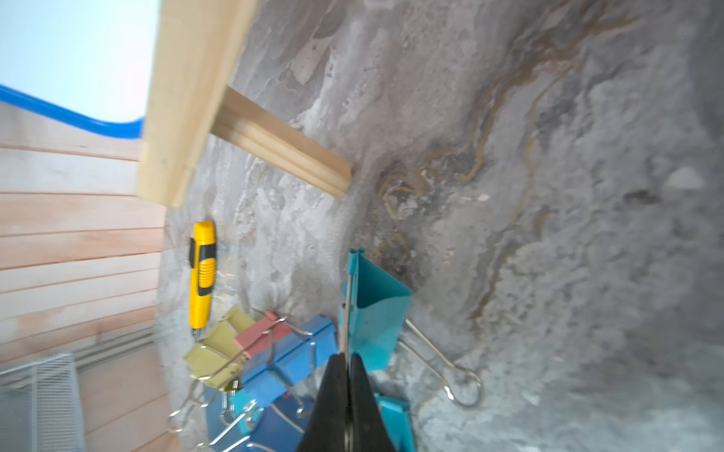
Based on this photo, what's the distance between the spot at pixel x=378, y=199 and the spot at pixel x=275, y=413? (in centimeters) 14.7 cm
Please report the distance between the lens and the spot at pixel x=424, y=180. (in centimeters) 11.4 cm
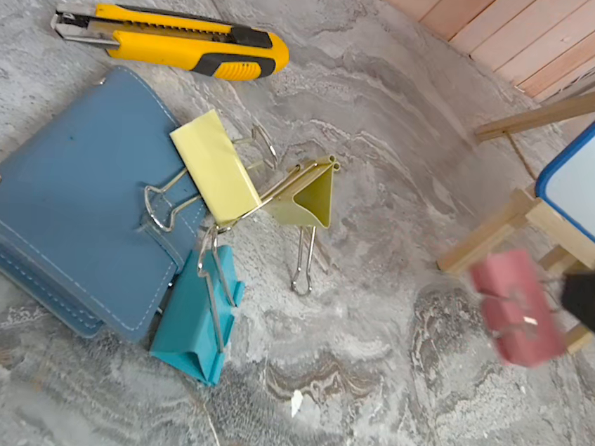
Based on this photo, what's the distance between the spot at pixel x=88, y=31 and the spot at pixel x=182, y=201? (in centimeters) 9.2 cm
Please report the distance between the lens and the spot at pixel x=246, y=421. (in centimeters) 21.9 cm
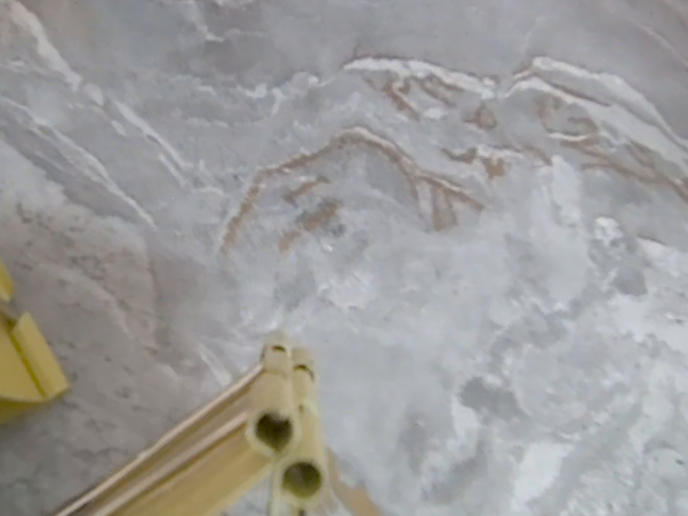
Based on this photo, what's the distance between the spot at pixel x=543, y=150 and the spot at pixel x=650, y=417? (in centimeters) 6.5 cm
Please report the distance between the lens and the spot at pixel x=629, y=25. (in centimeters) 20.8 cm
